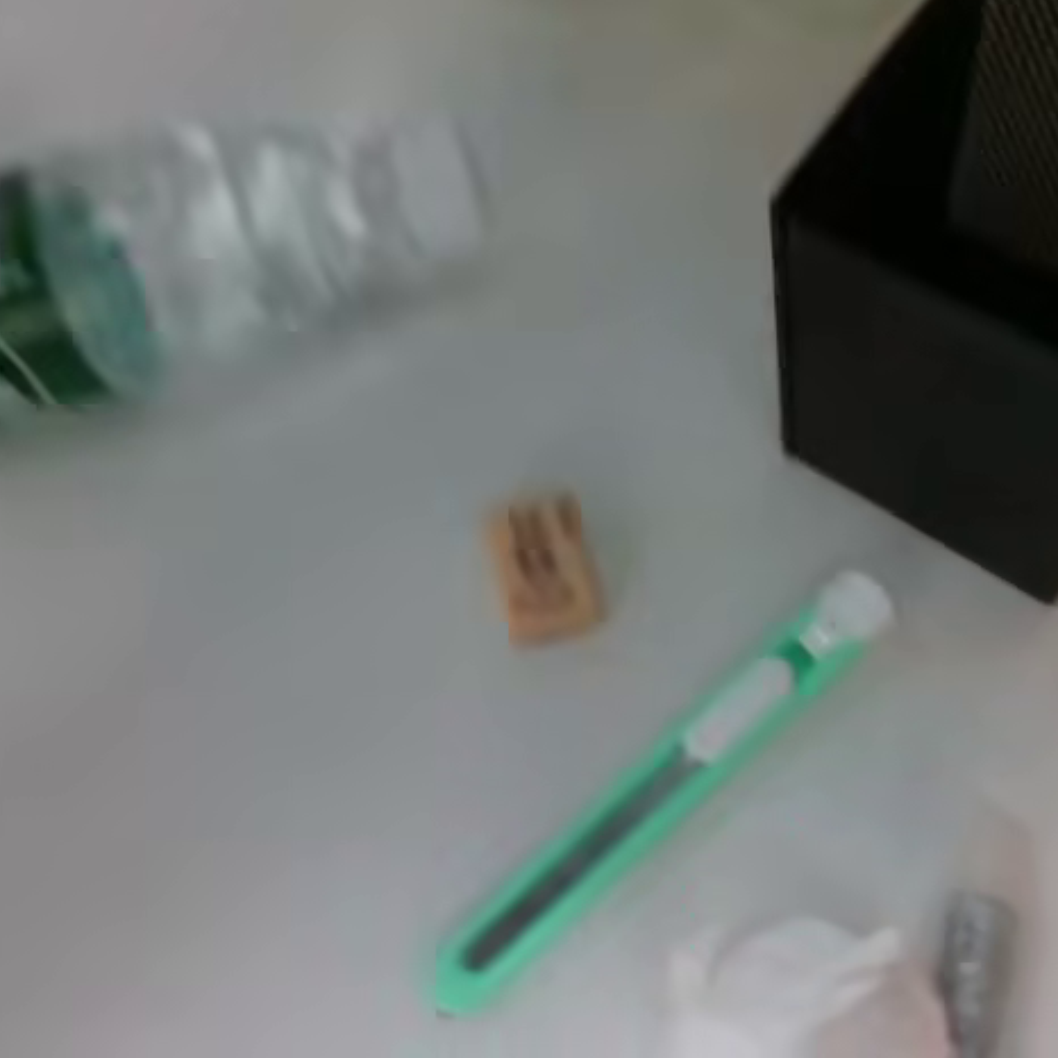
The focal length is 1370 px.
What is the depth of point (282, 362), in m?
0.353
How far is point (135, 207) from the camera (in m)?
0.319
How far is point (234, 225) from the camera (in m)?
0.325
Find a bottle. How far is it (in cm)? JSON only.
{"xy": [130, 269], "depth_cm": 31.9}
